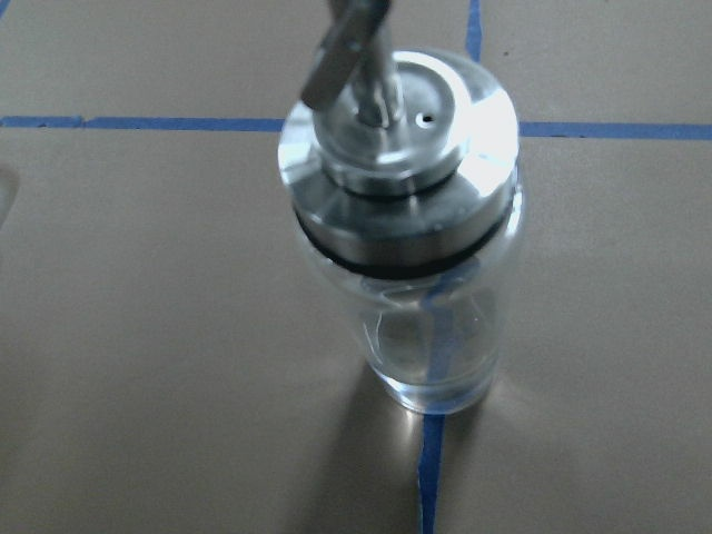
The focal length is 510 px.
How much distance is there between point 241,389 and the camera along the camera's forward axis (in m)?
0.264

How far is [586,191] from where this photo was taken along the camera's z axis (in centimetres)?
27.6

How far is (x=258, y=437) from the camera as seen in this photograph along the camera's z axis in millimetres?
252

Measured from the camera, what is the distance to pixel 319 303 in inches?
10.85

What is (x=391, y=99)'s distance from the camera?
0.096 metres

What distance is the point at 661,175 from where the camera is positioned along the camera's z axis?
272mm

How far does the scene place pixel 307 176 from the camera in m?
0.106

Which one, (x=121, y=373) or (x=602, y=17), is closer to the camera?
(x=121, y=373)

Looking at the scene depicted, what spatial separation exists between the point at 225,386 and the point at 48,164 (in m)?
0.213

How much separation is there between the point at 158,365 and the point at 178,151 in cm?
14.1

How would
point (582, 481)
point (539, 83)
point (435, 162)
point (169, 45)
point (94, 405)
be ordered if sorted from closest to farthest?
point (435, 162) < point (582, 481) < point (94, 405) < point (539, 83) < point (169, 45)

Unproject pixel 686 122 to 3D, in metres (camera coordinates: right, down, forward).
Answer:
(0.181, -0.078, 0.282)

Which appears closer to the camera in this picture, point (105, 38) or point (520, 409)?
point (520, 409)

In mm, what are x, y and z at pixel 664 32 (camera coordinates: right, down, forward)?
(185, -140, 309)

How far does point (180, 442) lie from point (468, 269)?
20.4 cm

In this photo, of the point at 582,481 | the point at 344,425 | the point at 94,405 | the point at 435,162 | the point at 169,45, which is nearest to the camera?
the point at 435,162

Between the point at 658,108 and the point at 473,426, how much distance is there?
0.677ft

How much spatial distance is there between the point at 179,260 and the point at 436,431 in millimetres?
173

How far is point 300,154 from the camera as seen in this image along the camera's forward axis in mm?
108

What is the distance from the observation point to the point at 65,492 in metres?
0.257

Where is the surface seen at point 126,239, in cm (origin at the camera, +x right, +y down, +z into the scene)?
(-14.1, -1.6, 31.4)

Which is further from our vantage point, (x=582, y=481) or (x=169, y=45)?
(x=169, y=45)

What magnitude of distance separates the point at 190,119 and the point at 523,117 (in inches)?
8.43
